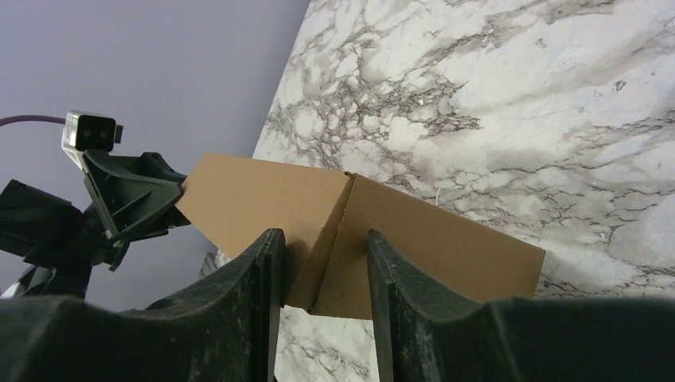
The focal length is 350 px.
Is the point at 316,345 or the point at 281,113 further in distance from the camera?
the point at 281,113

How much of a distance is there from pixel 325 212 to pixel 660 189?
0.671 ft

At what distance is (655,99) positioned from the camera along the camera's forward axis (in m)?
0.22

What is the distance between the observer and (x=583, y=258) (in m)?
0.22

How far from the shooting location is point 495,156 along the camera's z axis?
0.29 metres

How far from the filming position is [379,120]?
438 mm

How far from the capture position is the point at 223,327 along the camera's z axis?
6.0 cm

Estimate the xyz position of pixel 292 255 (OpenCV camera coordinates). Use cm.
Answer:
(-2.0, 2.7, 15.0)

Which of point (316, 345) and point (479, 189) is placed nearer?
point (479, 189)

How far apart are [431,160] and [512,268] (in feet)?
0.52

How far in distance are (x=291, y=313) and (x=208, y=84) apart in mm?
527

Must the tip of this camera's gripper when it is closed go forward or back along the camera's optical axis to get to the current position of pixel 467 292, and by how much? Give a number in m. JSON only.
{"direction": "forward", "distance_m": 0.046}

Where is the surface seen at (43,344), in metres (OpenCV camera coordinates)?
(-0.027, 0.014, 0.031)

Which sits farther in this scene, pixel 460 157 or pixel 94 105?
pixel 94 105

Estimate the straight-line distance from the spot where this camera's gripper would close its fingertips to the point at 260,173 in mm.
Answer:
87

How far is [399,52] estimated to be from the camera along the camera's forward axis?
0.44 meters

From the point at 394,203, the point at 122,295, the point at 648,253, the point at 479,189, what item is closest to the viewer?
the point at 394,203

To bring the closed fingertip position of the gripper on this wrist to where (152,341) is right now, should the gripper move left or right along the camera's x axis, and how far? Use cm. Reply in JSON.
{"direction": "left", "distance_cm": 1.9}

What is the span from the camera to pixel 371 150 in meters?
0.43

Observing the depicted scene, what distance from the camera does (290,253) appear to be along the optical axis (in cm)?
15.1

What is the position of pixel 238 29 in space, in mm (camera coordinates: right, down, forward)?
(-221, -357, 748)

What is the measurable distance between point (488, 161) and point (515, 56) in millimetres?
99

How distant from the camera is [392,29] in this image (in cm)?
47.2

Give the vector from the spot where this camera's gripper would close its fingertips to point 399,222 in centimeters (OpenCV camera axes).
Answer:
(3.4, -0.5, 1.5)

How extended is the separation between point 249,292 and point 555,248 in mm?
234

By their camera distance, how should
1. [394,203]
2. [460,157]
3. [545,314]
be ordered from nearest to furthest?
[545,314] < [394,203] < [460,157]

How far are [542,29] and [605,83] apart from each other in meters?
0.08
